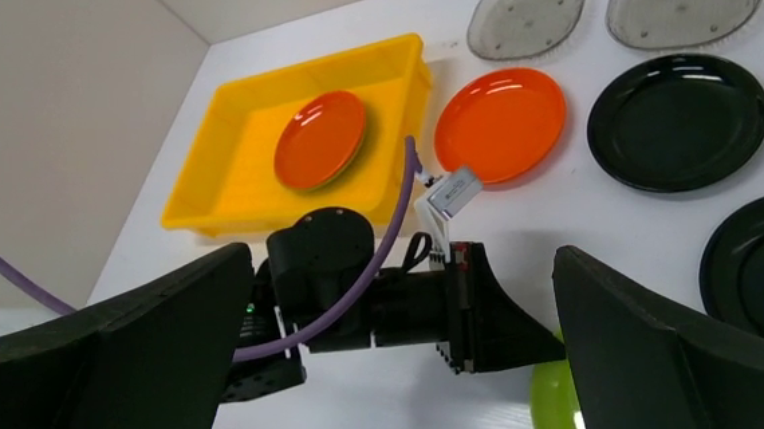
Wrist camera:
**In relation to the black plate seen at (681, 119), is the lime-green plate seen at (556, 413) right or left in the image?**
Left

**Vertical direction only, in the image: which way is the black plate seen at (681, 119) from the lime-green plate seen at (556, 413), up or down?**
Up

